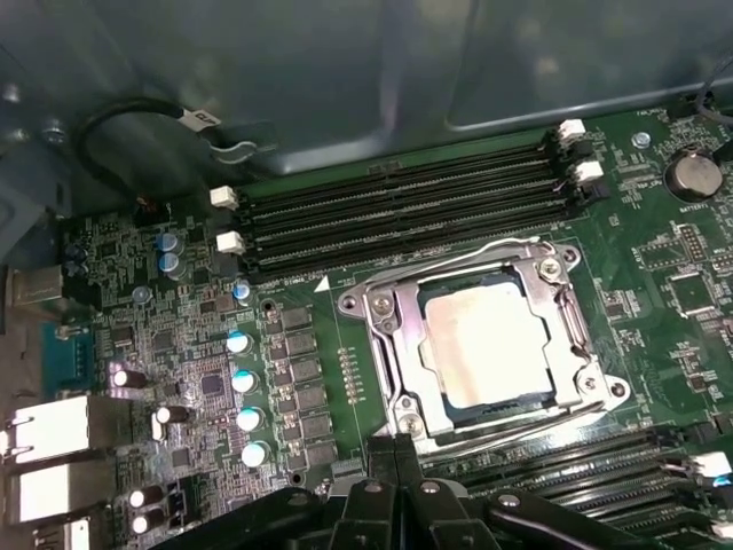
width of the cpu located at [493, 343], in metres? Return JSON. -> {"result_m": 0.046}
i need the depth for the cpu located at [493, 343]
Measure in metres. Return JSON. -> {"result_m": 0.171}
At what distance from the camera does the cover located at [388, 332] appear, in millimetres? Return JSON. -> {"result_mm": 177}
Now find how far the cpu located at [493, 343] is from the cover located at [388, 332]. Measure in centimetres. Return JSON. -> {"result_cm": 4.0}
